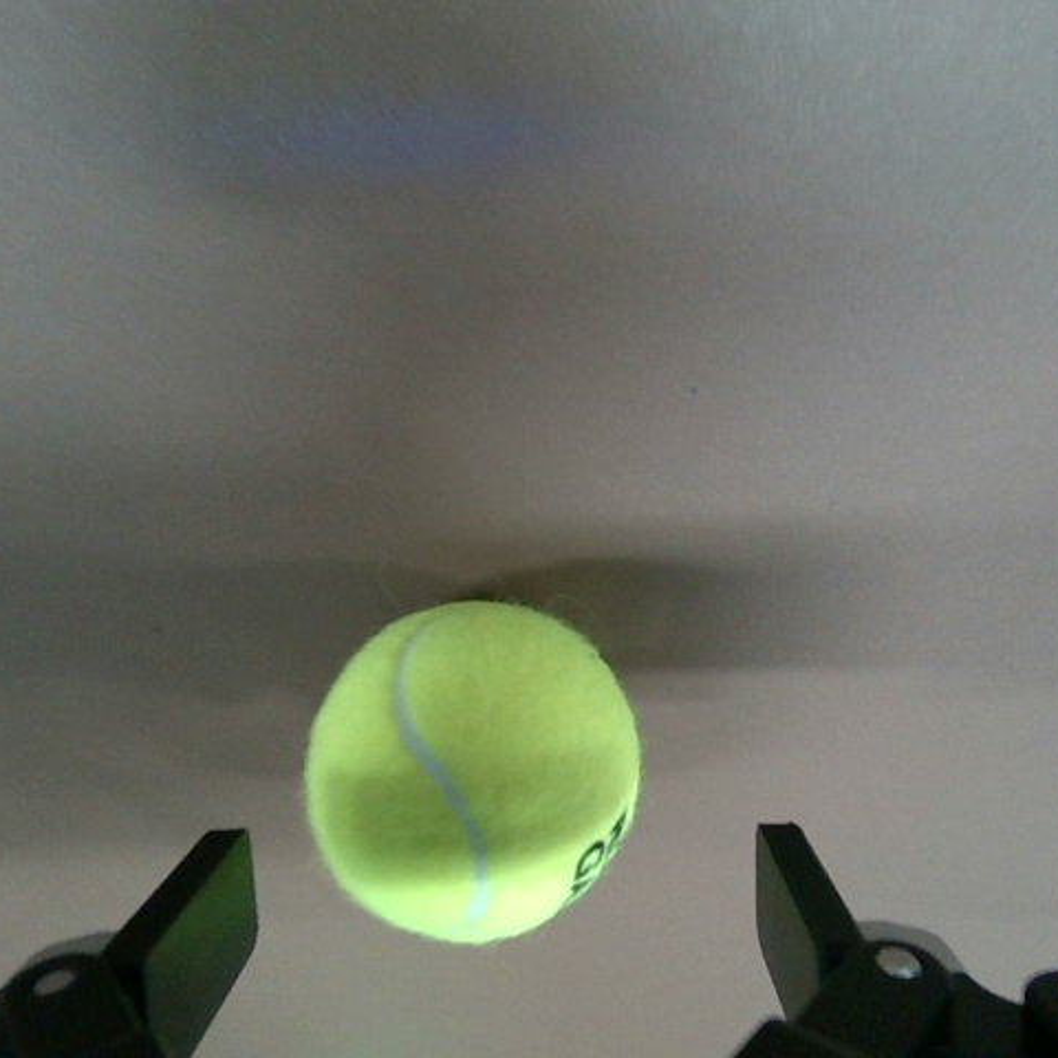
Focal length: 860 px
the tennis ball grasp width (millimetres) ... 66
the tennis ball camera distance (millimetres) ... 151
